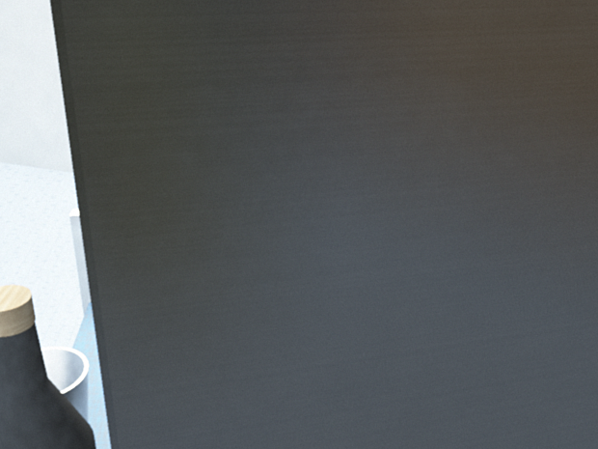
Estimate the distance from the camera to the spot at pixel (x=223, y=335). Report lengths in inches. Digits only.
10.3
Tell me the distance from the viewpoint to the spot at pixel (x=366, y=254). Report lengths in inches. Digits only.
10.3
Taking 20 inches as the threshold, is the spot at pixel (x=321, y=407) beyond it from the camera? Reply YES or NO.
NO
Estimate how far from the lens the spot at pixel (x=308, y=22) is. Report lengths in inches. Digits only.
8.7
Say how far the spot at pixel (x=558, y=280) is from the spot at pixel (x=223, y=335). Report lengths in inches. Digits only.
5.4
the depth at the spot at pixel (x=323, y=362) in inches? Digits only.
11.0
Is the spot at pixel (x=558, y=280) nearer to the camera than the spot at pixel (x=97, y=396), or the other way round?
spot at pixel (x=558, y=280)
